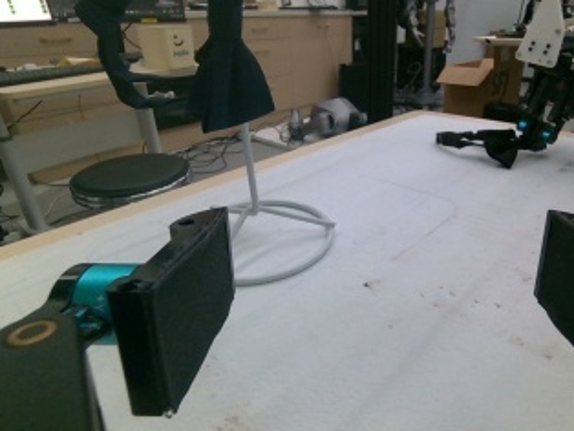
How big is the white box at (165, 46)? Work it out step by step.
Physical span ≈ 17.8 cm
Edge pixels: (141, 46), (192, 46)
Apparent span = 192 - 141 = 51 px
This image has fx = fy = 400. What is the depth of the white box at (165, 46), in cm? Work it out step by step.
Distance from the camera = focal length × physical span / apparent span = 400 × 17.8 / 51 = 139.6 cm
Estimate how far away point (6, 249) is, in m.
0.37
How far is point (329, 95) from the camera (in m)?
3.50
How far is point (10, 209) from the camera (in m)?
1.75
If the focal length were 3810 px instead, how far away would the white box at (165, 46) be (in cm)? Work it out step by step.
Distance from the camera = focal length × physical span / apparent span = 3810 × 17.8 / 51 = 1329.8 cm
